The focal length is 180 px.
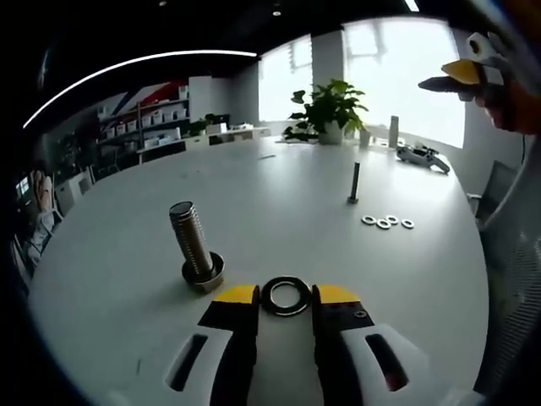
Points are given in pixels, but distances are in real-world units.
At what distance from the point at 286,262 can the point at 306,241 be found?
0.036 m

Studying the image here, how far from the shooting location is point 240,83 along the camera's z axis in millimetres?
4023

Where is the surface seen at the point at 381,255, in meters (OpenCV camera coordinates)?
(0.095, 0.047, 0.149)

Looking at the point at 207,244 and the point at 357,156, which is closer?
the point at 207,244

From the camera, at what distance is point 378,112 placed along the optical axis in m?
1.824

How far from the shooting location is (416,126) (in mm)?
1498

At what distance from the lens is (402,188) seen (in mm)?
313

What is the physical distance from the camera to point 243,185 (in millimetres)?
328

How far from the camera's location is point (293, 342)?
0.275ft

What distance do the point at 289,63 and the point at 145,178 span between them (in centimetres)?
355.5

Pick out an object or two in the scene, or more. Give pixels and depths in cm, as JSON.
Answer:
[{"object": "washer", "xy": [285, 296], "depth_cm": 11.5}, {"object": "threaded stud", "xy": [192, 239], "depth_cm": 10.1}]

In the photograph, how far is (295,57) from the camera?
2514 mm

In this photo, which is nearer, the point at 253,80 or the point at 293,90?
the point at 293,90

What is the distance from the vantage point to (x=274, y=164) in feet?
1.545

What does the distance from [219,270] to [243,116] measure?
5.064 metres

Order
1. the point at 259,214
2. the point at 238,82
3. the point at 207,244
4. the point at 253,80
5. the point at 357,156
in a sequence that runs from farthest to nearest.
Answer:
the point at 238,82, the point at 253,80, the point at 357,156, the point at 259,214, the point at 207,244

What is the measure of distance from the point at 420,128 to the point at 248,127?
3.131m

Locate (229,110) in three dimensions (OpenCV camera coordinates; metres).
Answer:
(-1.660, -2.992, 4.814)
